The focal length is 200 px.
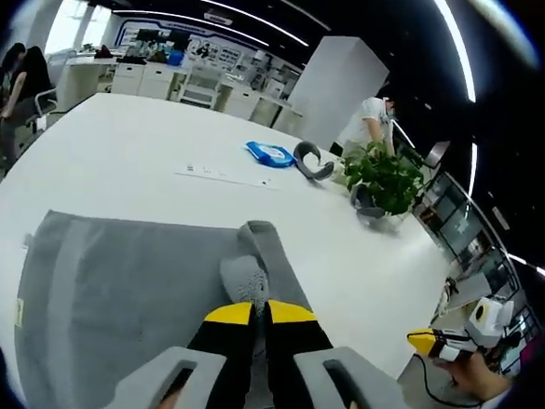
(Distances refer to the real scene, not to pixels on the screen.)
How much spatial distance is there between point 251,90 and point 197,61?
1020 mm

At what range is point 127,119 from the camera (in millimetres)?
471

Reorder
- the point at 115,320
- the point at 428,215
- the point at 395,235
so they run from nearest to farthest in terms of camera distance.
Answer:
the point at 115,320, the point at 395,235, the point at 428,215

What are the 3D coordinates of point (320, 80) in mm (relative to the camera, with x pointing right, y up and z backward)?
(895, 2313, -3079)

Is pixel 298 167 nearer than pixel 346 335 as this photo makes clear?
No

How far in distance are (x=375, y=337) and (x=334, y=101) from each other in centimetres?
352.0

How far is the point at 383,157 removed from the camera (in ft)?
2.344

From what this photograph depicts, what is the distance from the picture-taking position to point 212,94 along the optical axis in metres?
2.251

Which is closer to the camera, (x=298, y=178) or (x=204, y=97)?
(x=298, y=178)

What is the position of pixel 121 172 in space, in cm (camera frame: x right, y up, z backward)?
(-30.5, 6.8, -31.1)

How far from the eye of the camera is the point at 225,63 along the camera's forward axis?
15.477 feet

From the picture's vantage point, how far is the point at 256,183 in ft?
1.715

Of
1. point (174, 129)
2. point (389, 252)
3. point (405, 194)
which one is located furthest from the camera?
point (405, 194)

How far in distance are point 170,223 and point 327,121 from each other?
3.411m

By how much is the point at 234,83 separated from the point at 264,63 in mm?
3516

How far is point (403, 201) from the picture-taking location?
0.685 m

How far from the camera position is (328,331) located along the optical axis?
0.880 ft

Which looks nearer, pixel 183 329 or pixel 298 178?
pixel 183 329

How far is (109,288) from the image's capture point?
0.536ft

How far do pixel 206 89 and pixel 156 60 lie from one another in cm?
133.0

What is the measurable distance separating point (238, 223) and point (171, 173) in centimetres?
18.5

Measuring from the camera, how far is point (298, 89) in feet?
11.812

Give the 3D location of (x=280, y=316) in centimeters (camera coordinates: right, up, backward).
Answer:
(0.4, -5.3, -8.4)
